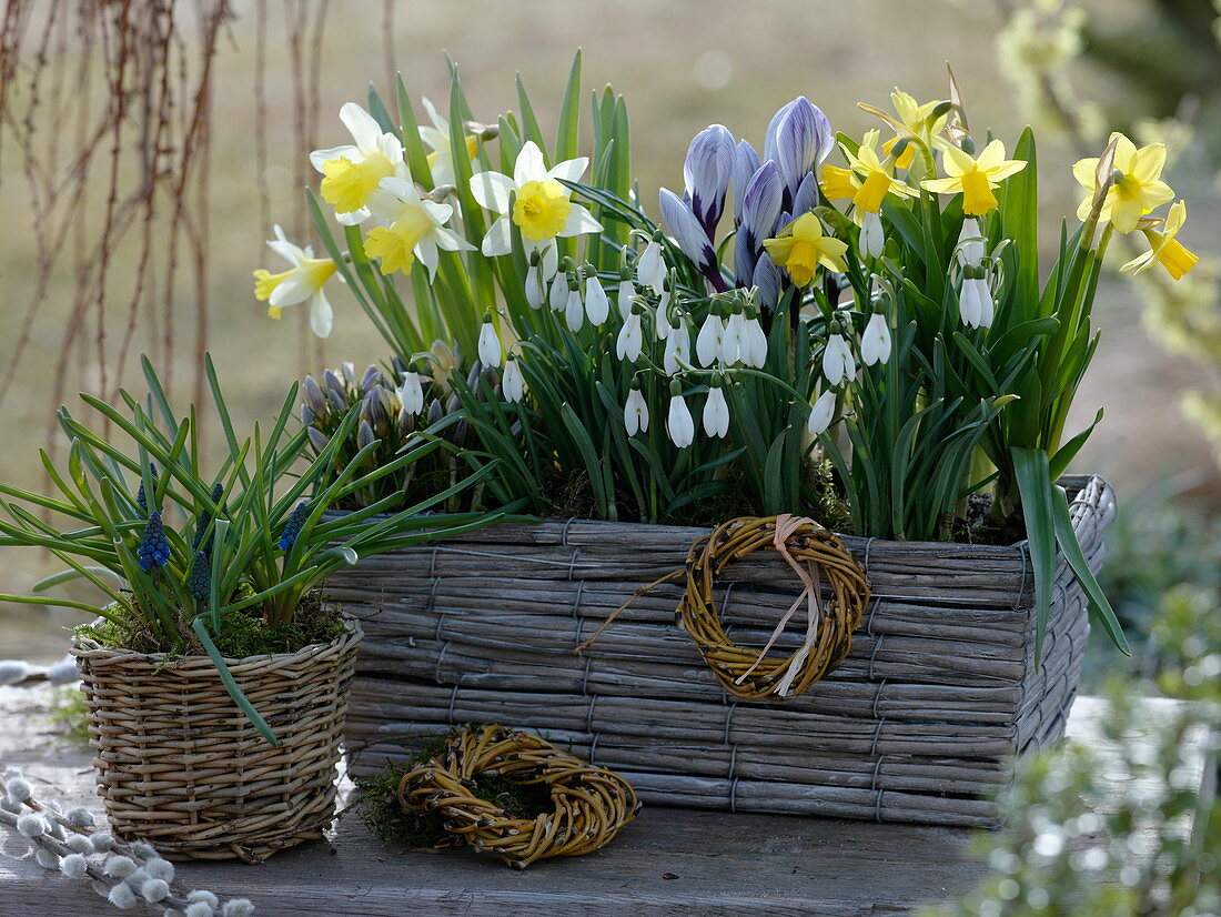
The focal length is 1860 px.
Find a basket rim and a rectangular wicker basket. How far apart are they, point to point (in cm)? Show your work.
Basket rim: at (230, 661), depth ≈ 93.1 cm
Rectangular wicker basket: at (675, 708), depth ≈ 103.3 cm
Offset in the image plane ≈ 23.0 cm
Depth offset = 103.3 − 93.1 = 10.2 cm
Distance = √(offset in the image plane² + depth offset²) = √(23.0² + 10.2²) = 25.2 cm
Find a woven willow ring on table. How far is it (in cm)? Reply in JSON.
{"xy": [521, 765], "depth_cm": 99.8}
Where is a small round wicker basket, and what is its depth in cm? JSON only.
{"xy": [217, 747], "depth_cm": 95.0}
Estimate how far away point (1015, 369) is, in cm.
97.7
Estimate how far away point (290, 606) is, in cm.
99.1
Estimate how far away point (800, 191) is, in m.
0.994
